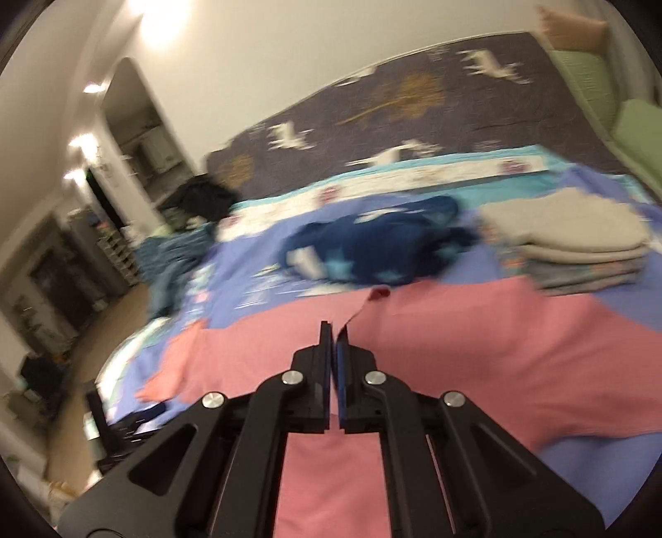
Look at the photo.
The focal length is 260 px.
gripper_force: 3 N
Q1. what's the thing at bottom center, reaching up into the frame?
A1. It's a black two-fingered gripper.

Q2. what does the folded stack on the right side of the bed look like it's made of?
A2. It looks like soft fabric.

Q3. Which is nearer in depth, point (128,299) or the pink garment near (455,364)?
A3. pink garment near (455,364)

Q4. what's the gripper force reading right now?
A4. The gripper force reads 3 N.

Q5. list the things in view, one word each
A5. gripper, bed, clothes, cushions, lights, floor, wall

